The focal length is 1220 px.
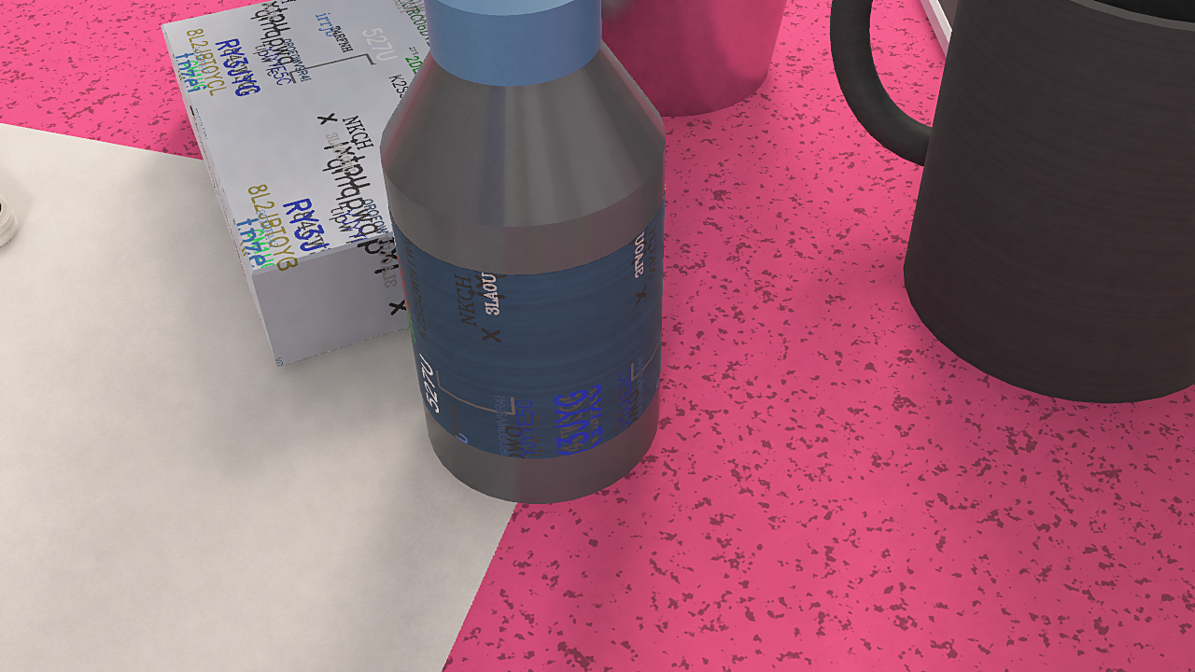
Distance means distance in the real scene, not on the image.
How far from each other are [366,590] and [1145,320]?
0.567 feet

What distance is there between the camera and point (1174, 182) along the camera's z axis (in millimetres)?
235

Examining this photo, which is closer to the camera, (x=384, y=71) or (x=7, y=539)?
(x=7, y=539)

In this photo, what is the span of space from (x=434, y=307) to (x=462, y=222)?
26 mm

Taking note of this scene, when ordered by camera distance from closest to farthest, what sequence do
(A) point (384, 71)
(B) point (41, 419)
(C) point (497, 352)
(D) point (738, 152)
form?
(C) point (497, 352) < (B) point (41, 419) < (A) point (384, 71) < (D) point (738, 152)

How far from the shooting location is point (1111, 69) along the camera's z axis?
224mm

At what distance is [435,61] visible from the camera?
0.210 m

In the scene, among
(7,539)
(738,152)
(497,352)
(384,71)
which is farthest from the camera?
(738,152)

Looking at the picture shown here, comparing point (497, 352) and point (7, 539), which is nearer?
point (497, 352)

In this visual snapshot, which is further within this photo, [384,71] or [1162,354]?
[384,71]

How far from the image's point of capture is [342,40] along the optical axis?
1.117ft

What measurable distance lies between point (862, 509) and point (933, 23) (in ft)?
0.659

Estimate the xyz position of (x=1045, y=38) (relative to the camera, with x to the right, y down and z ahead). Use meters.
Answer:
(0.084, -0.056, 0.230)

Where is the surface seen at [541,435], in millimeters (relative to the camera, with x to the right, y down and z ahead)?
(-11, 20, 245)

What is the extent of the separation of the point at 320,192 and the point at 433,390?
0.069m

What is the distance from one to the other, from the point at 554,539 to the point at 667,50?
0.155 m

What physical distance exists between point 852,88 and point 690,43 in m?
0.053

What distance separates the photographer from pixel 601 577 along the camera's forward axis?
0.247 m

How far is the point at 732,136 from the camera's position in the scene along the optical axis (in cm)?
35.6

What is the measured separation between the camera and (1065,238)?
0.252 m

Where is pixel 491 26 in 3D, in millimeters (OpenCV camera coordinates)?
(-17, -49, 194)

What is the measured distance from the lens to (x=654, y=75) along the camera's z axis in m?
0.352

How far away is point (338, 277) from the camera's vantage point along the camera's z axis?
0.281m
